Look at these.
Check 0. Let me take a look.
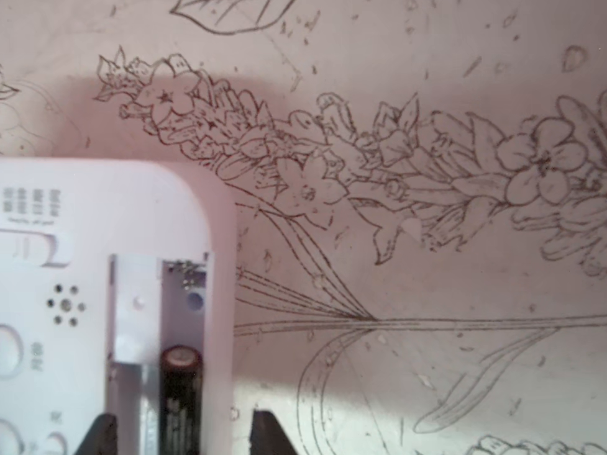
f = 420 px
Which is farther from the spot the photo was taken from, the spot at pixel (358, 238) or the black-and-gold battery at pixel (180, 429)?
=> the spot at pixel (358, 238)
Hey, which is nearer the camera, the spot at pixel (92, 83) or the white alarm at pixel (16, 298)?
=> the white alarm at pixel (16, 298)
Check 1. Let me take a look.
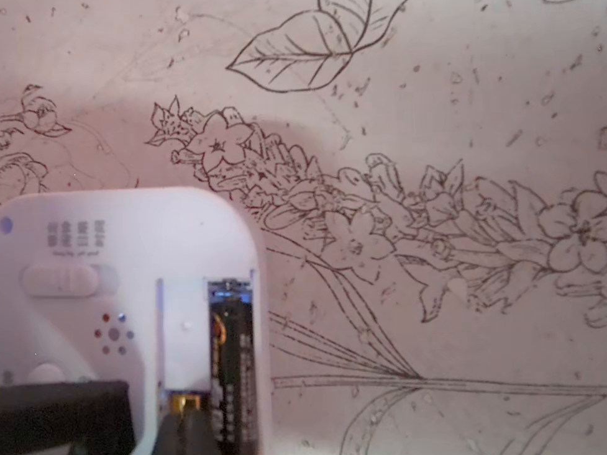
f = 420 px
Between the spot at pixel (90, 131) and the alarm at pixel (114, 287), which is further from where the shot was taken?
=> the spot at pixel (90, 131)
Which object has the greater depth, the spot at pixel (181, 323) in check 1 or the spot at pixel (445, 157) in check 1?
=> the spot at pixel (445, 157) in check 1
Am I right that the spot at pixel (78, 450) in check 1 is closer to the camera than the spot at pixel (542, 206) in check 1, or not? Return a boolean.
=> true
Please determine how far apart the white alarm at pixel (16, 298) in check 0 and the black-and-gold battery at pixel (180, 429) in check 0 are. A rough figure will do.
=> around 5cm
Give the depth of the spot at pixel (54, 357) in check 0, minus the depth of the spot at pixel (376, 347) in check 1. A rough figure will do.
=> -6cm
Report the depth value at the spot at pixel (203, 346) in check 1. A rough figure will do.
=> around 10cm
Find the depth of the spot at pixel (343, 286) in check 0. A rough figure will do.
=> around 14cm
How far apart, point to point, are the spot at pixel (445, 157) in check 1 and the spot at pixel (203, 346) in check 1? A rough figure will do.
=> around 9cm
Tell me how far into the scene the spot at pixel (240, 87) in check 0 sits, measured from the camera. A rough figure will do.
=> around 13cm
